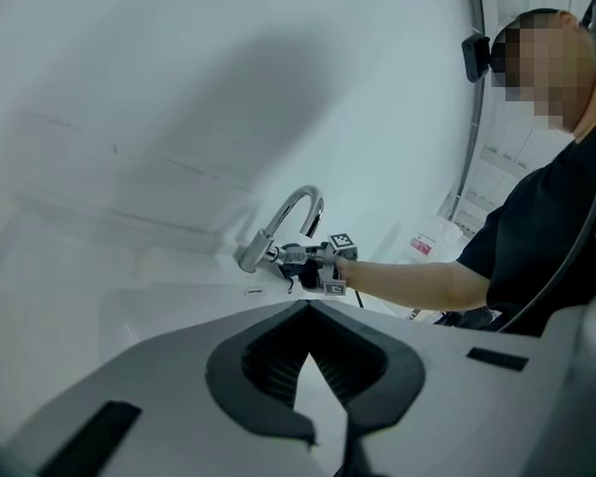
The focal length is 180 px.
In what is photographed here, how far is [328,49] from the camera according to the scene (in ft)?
0.886

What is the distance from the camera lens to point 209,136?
0.279 m

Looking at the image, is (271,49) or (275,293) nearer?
(271,49)

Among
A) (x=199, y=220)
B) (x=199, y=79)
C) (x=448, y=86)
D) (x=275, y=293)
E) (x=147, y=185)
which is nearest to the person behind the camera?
(x=199, y=79)

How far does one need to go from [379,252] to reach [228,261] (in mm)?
1190

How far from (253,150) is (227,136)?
64mm

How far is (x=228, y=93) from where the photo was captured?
248 millimetres

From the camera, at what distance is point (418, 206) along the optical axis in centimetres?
139.3

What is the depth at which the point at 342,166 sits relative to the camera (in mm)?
527

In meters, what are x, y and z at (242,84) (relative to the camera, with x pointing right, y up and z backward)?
(-0.106, 0.275, -0.248)

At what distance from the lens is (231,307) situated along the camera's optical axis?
376 mm

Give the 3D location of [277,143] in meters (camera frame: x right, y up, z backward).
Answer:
(-0.048, 0.209, -0.363)

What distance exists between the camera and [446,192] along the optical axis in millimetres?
2076

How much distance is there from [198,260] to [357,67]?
2.069 ft

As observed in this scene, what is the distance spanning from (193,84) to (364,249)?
1080 millimetres

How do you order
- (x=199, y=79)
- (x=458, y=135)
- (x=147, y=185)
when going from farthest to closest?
(x=458, y=135) > (x=147, y=185) > (x=199, y=79)

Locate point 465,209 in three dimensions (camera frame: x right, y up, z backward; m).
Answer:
(3.954, 0.565, -3.237)

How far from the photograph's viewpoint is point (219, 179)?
0.340m

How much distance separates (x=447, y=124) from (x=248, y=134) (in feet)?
4.871

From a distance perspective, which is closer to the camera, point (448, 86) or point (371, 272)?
point (371, 272)

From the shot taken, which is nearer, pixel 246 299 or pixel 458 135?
pixel 246 299

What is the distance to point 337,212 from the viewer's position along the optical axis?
66.0cm

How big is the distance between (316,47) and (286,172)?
0.303 m
